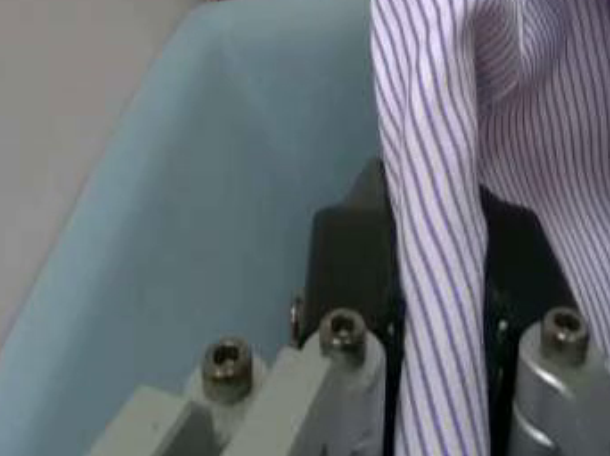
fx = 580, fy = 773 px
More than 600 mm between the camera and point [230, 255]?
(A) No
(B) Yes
B
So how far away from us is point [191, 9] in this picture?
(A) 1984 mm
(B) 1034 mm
B
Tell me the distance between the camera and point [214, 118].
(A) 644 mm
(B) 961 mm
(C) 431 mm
B
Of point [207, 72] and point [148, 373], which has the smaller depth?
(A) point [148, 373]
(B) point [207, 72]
A
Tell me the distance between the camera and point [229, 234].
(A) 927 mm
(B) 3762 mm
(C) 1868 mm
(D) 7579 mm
A
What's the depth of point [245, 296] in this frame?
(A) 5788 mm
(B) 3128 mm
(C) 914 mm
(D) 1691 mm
C
